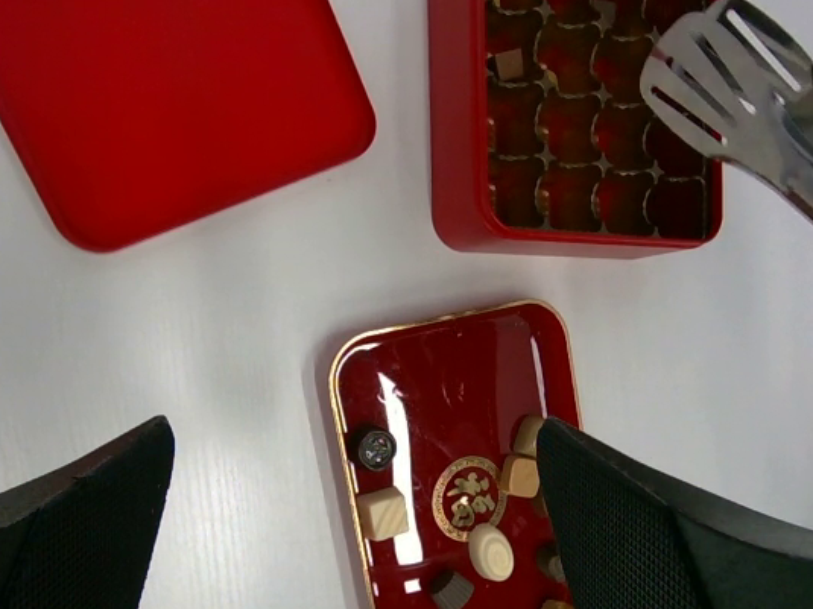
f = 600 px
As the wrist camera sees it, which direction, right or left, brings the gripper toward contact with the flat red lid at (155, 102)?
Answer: left
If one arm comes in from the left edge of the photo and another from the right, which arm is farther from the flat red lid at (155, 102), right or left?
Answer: right
